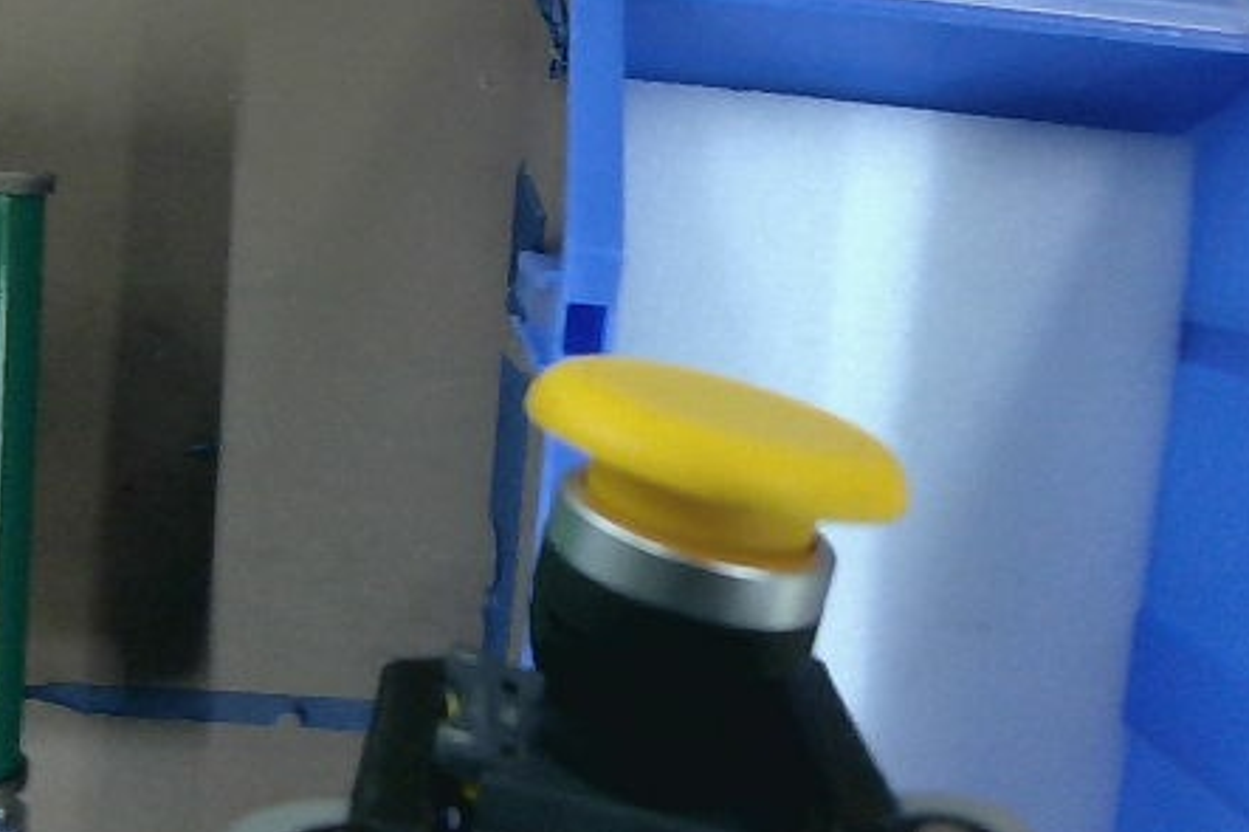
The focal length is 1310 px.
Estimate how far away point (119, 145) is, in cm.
38.7
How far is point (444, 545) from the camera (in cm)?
39.9
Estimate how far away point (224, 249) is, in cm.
39.0
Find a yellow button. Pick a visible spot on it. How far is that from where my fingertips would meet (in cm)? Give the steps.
Where the fingertips would meet: pixel (601, 737), depth ≈ 16.0 cm
Yellow button: pixel (720, 469), depth ≈ 13.8 cm
Forward = object depth − fingertip depth = 13.8 − 16.0 = -2.2 cm
Right of the fingertips ≈ 1.1 cm
Down from the fingertips ≈ -3.6 cm
Distance = √(forward² + right² + down²) = √((-2.2)² + 1.1² + (-3.6)²) = 4.4 cm
